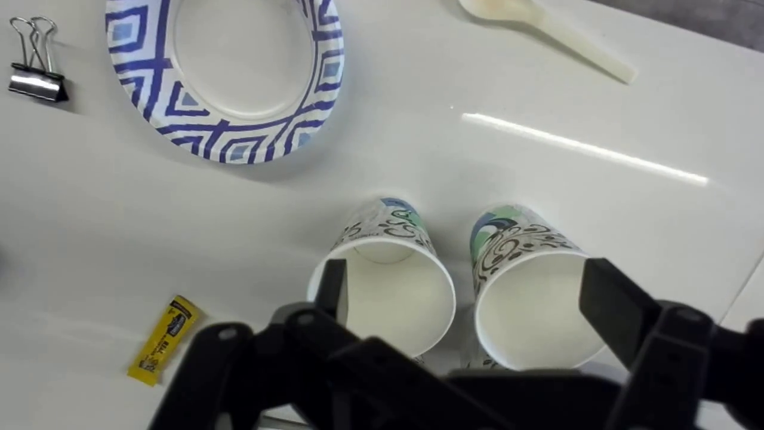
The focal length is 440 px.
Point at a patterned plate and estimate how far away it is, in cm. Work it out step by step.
Pixel: (238, 140)
Endpoints: (119, 82), (342, 82)
Apparent size = 342 - 119 = 223 px
Physical size ≈ 14.7 cm
Distance = focal length * physical size / apparent size = 440 * 14.7 / 223 = 29.0 cm
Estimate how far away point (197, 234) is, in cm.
37.0
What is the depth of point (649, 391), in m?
0.080
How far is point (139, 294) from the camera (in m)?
0.395
